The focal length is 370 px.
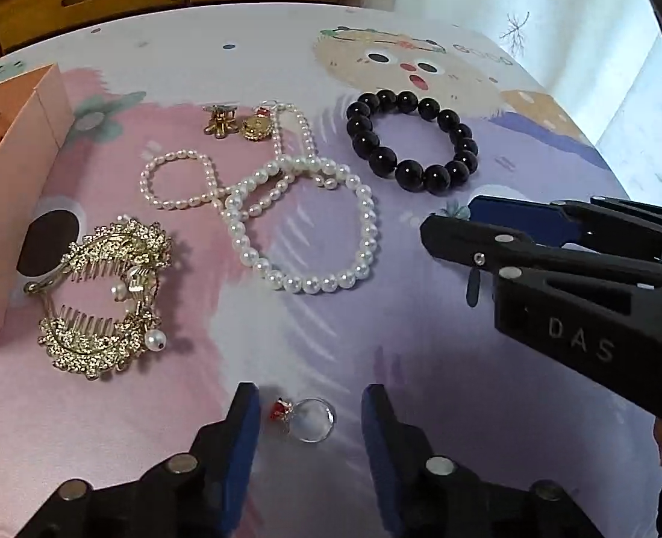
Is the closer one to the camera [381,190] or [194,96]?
[381,190]

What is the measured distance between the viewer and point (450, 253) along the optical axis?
0.144m

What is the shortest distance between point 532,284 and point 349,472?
0.282ft

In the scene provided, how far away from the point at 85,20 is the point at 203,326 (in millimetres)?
876

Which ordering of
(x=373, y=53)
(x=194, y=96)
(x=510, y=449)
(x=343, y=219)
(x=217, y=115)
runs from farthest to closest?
(x=373, y=53) → (x=194, y=96) → (x=217, y=115) → (x=343, y=219) → (x=510, y=449)

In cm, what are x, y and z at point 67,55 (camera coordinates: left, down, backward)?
(26.0, -22.8, -25.9)

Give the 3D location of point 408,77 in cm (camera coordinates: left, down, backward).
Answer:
(-6.6, -15.8, -27.3)

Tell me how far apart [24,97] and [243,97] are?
15.6 cm

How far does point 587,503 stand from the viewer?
0.115 meters

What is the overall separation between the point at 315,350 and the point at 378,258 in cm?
5.3

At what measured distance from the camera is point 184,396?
0.120m

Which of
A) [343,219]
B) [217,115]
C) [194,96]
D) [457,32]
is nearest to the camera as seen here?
[343,219]

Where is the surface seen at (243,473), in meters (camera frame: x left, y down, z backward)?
(0.021, 0.051, -0.081)

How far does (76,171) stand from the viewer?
0.564ft

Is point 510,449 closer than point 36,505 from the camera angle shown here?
No

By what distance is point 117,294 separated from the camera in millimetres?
135

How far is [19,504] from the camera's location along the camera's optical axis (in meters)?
0.081

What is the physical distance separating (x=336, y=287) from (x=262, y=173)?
67 mm

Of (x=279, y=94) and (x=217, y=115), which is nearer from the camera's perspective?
(x=217, y=115)

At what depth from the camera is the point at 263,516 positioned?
10.2cm

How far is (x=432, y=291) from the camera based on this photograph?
161mm

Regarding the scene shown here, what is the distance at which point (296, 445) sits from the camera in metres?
0.118
